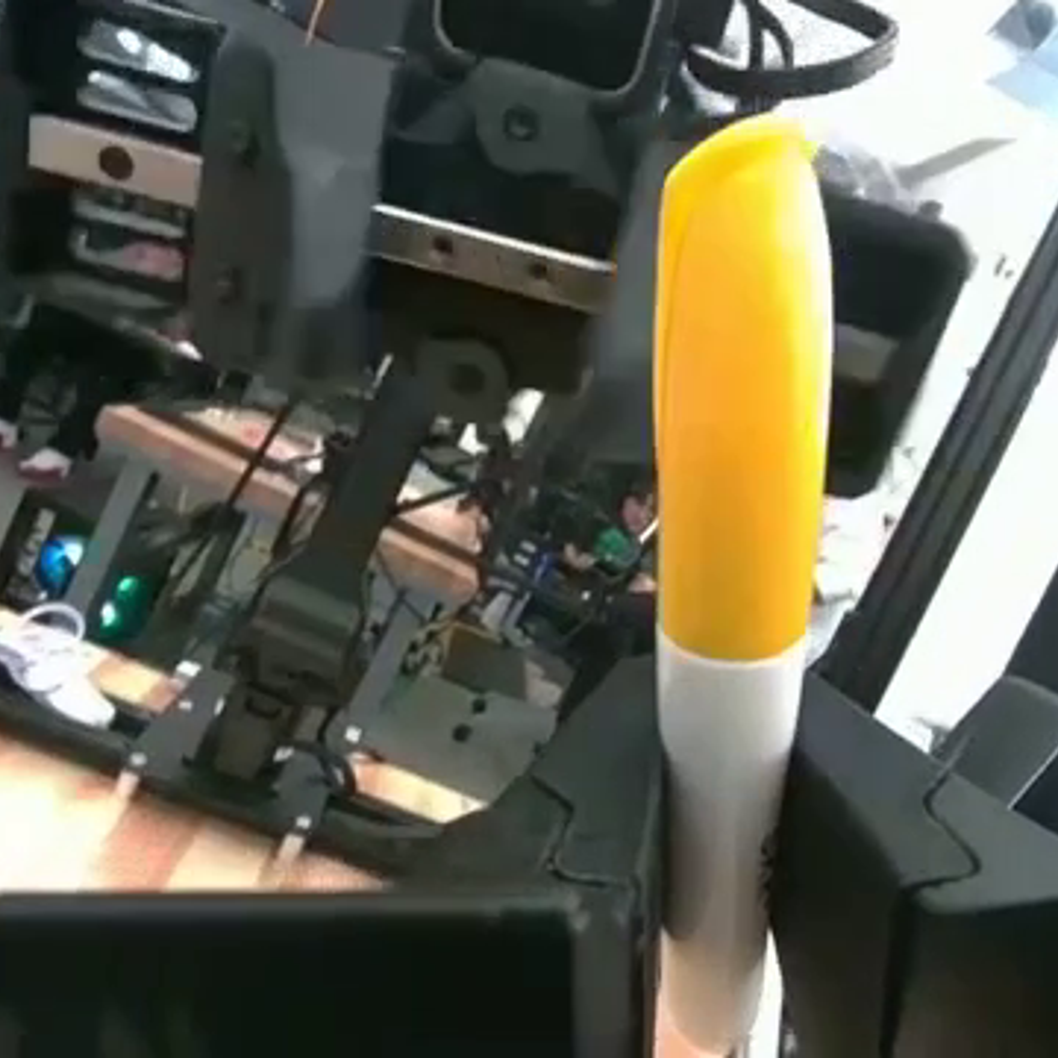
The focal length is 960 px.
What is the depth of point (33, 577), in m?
2.31
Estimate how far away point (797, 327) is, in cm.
6.8
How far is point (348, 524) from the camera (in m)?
0.59
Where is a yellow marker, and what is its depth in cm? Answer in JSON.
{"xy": [745, 260], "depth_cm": 6.6}
